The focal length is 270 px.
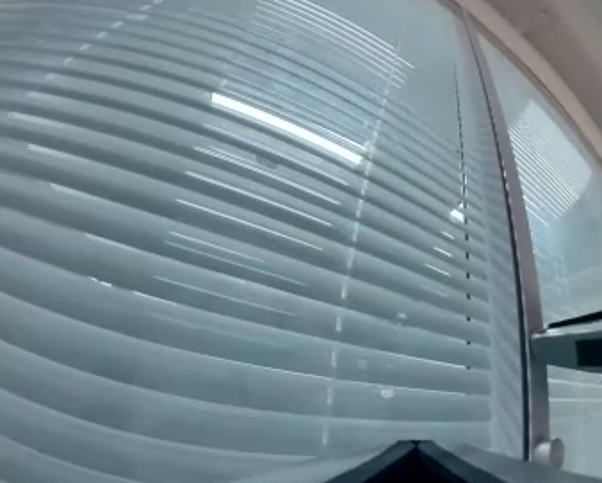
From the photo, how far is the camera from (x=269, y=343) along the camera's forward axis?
0.122 meters

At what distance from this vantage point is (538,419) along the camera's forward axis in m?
0.119

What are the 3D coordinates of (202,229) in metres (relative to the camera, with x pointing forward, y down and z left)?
(0.141, -0.007, 0.048)

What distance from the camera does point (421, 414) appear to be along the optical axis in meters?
0.120

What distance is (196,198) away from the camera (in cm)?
14.8

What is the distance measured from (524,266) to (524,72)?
1.130 metres

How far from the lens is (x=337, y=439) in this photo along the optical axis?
11.4 cm

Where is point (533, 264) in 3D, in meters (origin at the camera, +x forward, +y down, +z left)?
(0.197, 0.012, -0.223)

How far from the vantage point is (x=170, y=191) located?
145 millimetres

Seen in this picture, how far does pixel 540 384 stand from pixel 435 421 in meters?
0.117

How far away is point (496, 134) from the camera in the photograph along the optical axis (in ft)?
1.009

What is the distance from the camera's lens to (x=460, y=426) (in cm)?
11.8

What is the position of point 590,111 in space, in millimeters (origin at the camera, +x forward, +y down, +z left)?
(1378, -1328, -2220)

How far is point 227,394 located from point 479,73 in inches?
24.00

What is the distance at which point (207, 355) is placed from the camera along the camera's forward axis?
0.409ft
